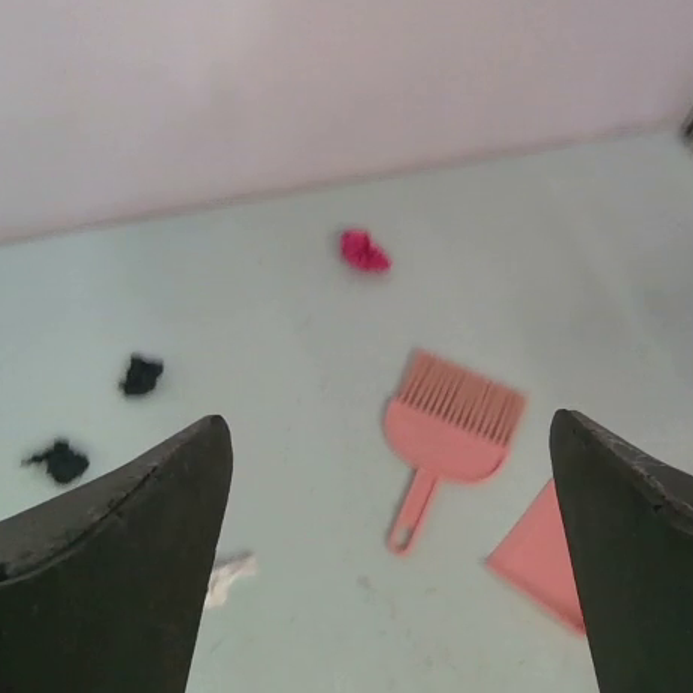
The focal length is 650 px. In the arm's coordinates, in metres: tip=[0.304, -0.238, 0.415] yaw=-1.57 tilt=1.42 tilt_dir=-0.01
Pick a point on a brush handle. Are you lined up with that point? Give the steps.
Brush handle: pixel (415, 504)
Going straight down, the gripper lands at: (336, 642)
Gap right in the picture ≈ 0.064 m
Gap up in the picture ≈ 0.113 m
Picture right, in the arm's axes = (cos(yaw), sin(yaw)) = (cos(-1.57), sin(-1.57)) = (0.001, -1.000)
Picture up, in the arm's axes = (-sin(yaw), cos(yaw)) = (1.000, 0.001)
Move = gap right * picture right + gap up * picture up = 0.064 * (0.001, -1.000) + 0.113 * (1.000, 0.001) = (0.113, -0.064) m
New position = tip + move = (0.304, -0.238) + (0.113, -0.064) = (0.417, -0.302) m
Distance to move = sqrt(0.113^2 + (-0.064)^2) = 0.130 m
Lined up (within 0.02 m)? 0.130 >= 0.02, so no
